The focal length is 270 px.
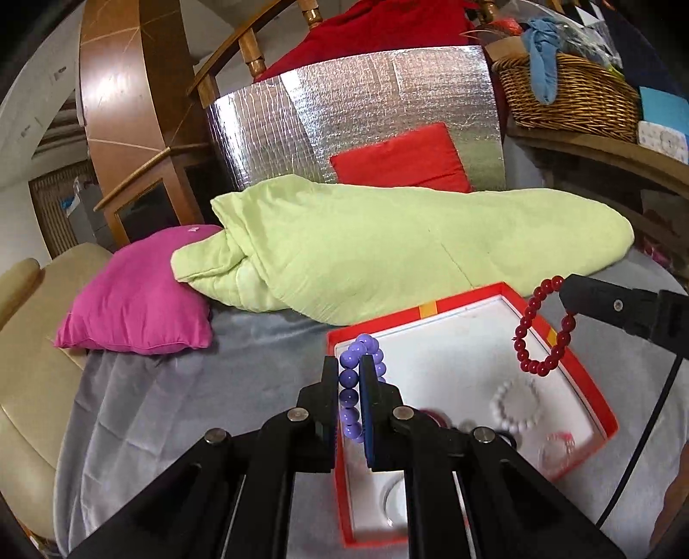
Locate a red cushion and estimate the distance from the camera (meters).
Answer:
(405, 159), 0.738 meters

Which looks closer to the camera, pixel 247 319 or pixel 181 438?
pixel 181 438

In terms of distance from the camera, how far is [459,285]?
0.351 meters

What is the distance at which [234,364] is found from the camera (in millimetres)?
405

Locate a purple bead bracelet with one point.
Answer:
(350,378)

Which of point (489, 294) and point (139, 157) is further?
point (139, 157)

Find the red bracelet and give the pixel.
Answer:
(540, 333)

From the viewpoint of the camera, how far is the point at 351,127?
2.460 ft

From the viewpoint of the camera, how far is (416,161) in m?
0.731

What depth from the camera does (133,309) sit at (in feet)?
1.226

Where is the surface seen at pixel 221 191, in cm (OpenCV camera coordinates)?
(-45.3, -38.6, 85.2)

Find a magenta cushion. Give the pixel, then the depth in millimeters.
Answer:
(138, 301), 381 millimeters

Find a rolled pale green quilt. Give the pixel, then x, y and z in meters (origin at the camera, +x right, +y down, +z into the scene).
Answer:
[388, 249], at (0.058, -0.060, 0.343)

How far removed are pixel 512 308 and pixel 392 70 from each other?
82.1 cm

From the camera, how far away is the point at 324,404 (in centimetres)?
8.6

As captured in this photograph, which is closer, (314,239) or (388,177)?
(314,239)

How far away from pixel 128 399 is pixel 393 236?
1.802 ft

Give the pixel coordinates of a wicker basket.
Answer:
(569,93)

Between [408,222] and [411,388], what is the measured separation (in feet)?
0.702

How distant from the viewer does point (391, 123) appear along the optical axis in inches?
29.02

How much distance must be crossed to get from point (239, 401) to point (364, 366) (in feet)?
0.960

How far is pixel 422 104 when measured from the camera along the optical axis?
68.7 centimetres

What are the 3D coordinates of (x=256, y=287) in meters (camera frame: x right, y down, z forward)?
(-0.130, -0.011, 0.378)
